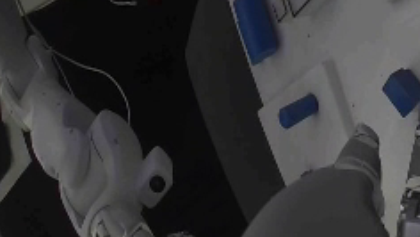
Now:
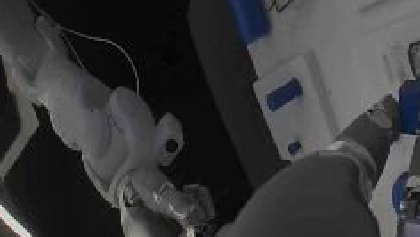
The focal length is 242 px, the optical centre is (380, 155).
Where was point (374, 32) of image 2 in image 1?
[413, 20]
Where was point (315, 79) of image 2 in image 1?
[335, 89]
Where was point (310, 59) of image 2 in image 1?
[329, 68]
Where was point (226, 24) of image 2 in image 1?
[228, 50]
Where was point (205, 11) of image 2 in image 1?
[205, 42]
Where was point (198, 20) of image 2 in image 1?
[197, 54]
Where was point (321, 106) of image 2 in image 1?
[342, 121]
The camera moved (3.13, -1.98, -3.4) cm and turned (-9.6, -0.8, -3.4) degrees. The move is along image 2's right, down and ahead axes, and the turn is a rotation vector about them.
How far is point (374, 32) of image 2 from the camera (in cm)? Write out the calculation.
Match in image 1: (413, 20)
Lens distortion: too large to triangulate
Estimated depth ≈ 16.2 cm
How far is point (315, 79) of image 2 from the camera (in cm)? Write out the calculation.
Match in image 1: (335, 89)
Lens distortion: too large to triangulate
Estimated depth ≈ 22.5 cm
